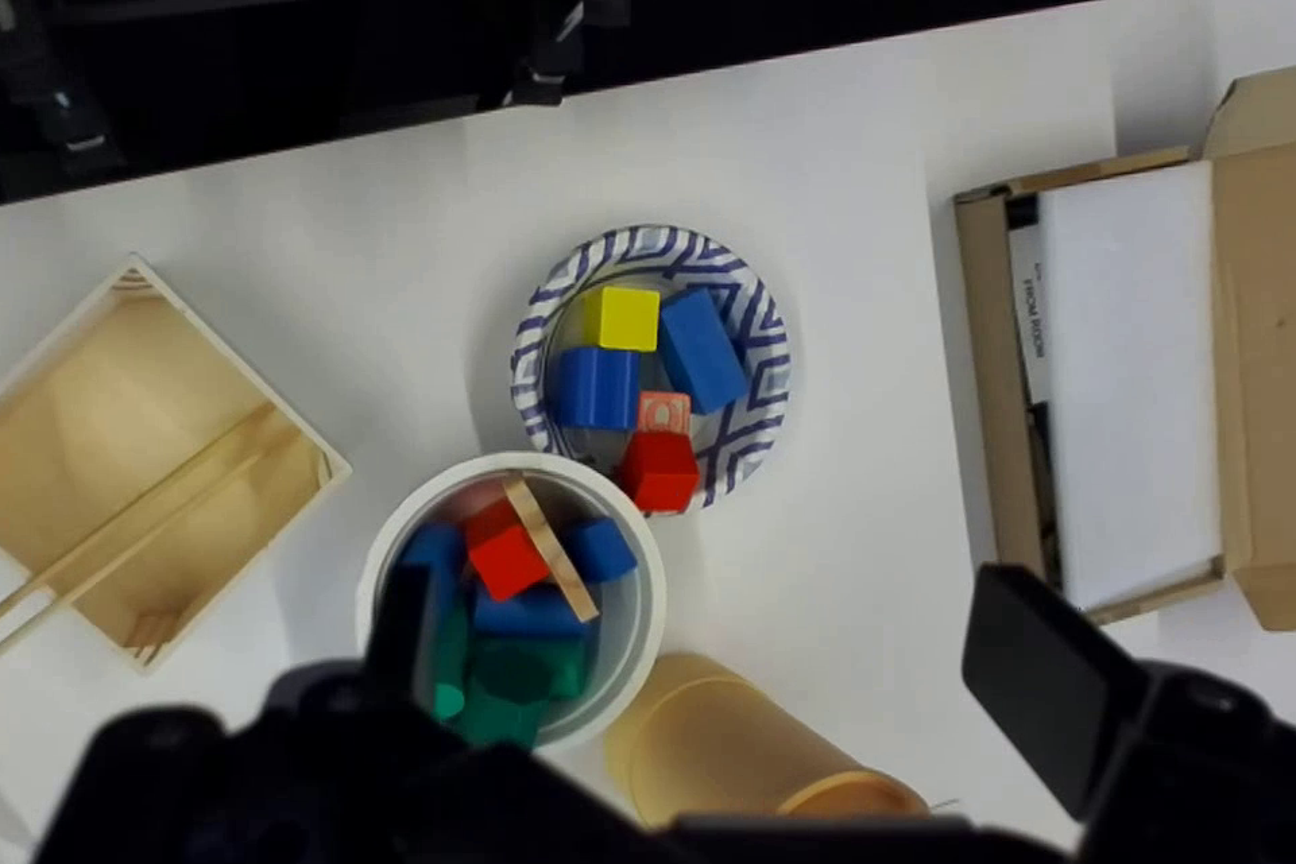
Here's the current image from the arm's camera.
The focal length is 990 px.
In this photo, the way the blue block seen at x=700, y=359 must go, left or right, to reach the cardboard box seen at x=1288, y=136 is right.
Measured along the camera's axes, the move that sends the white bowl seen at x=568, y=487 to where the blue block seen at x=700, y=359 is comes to 2.7 inches to the right, 2.6 inches up and 1.0 inches forward.
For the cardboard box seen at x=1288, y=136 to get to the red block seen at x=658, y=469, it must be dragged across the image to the left.
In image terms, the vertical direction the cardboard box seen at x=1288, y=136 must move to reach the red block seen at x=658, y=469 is down.
